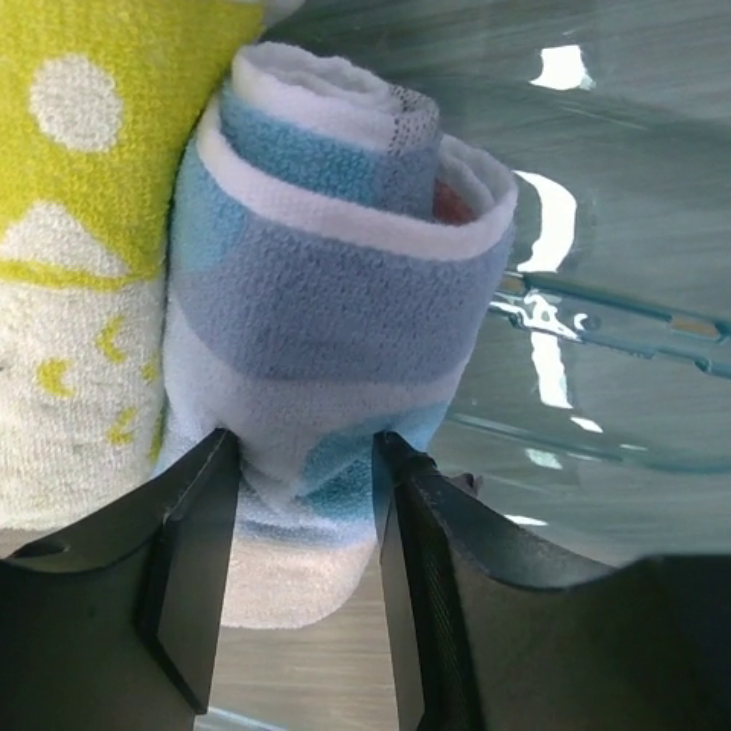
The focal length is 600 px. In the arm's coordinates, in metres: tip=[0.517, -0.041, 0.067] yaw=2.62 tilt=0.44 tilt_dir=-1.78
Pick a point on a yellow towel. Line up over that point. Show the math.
Yellow towel: at (46, 113)
Where the gripper would land: (303, 436)
Gap right in the picture ≈ -0.041 m
Gap up in the picture ≈ 0.076 m
Picture right, in the arm's axes = (cos(yaw), sin(yaw)) = (cos(2.62), sin(2.62)) = (-0.867, 0.498)
Picture up, in the arm's axes = (-sin(yaw), cos(yaw)) = (-0.498, -0.867)
Move = gap right · picture right + gap up · picture up = -0.041 · (-0.867, 0.498) + 0.076 · (-0.498, -0.867) = (-0.002, -0.086) m
New position = tip + move = (0.517, -0.041) + (-0.002, -0.086) = (0.515, -0.127) m
Length of the move = √((-0.002)² + (-0.086)²) = 0.086 m
Lined up to begin with (within 0.02 m)? 0.086 ≥ 0.02, so no
